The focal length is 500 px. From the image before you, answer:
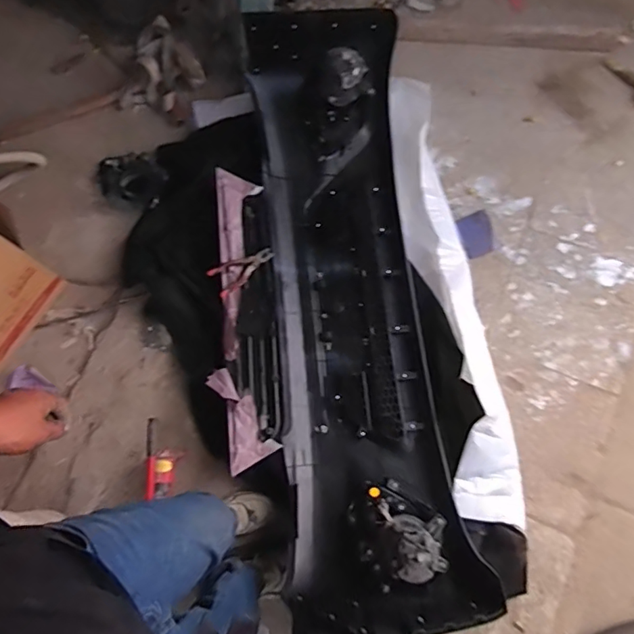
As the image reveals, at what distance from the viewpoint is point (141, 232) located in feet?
5.445

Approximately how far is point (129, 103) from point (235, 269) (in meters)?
0.836

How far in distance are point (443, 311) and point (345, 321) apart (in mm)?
283

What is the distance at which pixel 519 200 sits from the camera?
159.5 cm

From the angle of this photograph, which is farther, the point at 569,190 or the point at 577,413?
the point at 569,190

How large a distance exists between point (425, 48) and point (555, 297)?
1.042m

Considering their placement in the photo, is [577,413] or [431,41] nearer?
[577,413]

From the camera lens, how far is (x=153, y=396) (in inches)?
58.06

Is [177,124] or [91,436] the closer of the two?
[91,436]

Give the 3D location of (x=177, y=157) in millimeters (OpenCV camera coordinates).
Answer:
(-468, -534, 1681)

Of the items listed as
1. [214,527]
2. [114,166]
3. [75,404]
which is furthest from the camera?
[114,166]

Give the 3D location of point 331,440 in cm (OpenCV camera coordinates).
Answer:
(3.8, 33.6, 136.7)

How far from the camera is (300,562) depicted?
45.87 inches

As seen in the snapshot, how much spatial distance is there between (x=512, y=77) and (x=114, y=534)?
1.831 meters

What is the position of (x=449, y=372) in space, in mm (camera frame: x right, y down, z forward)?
(363, 152, 1390)

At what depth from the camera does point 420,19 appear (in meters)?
1.886

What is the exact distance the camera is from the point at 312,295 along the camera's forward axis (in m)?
1.522

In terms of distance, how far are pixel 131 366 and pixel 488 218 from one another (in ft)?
3.887

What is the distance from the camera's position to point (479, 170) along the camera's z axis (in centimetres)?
163.0

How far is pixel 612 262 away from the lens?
154.2 centimetres

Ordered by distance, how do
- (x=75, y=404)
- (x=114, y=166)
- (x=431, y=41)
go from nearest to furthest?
(x=75, y=404), (x=114, y=166), (x=431, y=41)

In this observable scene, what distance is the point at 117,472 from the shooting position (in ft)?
4.644

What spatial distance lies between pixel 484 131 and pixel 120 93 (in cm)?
128.4
